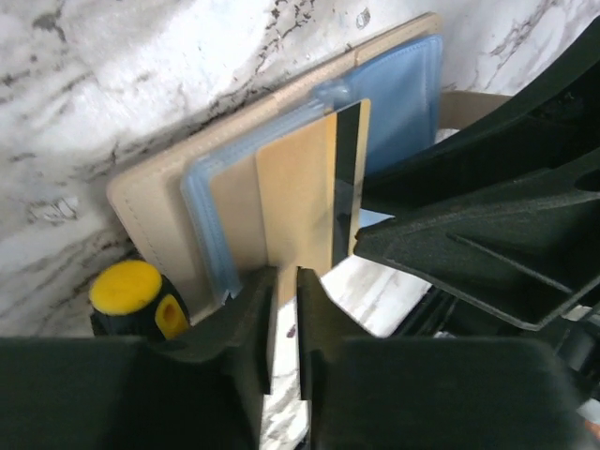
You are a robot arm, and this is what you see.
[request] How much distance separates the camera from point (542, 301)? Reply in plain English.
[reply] Point (542, 301) lies at roughly 14.5cm from the camera.
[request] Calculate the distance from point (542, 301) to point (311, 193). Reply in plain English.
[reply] The distance separating point (542, 301) and point (311, 193) is roughly 10.2cm.
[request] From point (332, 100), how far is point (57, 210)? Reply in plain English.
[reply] The direct distance between point (332, 100) and point (57, 210) works out to 9.5cm.
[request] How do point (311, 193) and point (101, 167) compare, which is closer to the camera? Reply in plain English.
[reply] For point (311, 193) versus point (101, 167), closer to the camera is point (101, 167).
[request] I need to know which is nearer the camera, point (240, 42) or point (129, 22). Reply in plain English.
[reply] Measured from the camera, the closer of point (240, 42) and point (129, 22) is point (129, 22).
